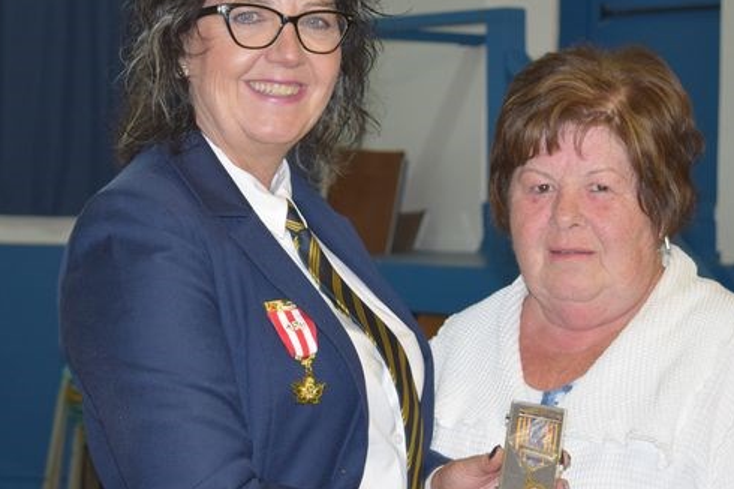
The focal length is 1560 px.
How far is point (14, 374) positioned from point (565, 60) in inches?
238

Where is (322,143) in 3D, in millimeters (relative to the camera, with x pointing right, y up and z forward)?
(-63, 144, 2220)

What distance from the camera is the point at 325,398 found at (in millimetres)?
1778

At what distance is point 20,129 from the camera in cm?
751

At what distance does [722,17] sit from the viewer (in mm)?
5832

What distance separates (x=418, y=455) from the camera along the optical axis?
1986mm

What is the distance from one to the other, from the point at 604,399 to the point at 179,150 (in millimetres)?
633

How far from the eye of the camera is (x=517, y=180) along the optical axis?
2.10 meters

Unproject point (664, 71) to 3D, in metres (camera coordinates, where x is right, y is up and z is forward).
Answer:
(0.39, 0.23, 2.02)

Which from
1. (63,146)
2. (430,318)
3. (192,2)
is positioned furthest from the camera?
(63,146)

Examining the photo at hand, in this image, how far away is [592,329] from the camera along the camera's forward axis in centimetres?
212

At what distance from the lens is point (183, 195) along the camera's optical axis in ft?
5.83

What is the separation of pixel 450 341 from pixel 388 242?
4.24m

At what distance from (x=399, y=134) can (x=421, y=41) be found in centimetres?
54

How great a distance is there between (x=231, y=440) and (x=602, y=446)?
1.85 ft

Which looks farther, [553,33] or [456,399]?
[553,33]

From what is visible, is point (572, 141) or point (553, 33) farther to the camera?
point (553, 33)

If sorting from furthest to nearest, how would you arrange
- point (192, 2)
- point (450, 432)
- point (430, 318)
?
point (430, 318) > point (450, 432) > point (192, 2)

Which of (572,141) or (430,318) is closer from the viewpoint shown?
(572,141)

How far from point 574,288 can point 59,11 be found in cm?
579

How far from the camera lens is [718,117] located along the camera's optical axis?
20.3ft

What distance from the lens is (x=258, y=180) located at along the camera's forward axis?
1.95 meters

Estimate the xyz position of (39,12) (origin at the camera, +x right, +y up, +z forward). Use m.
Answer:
(-1.56, 1.11, 7.47)
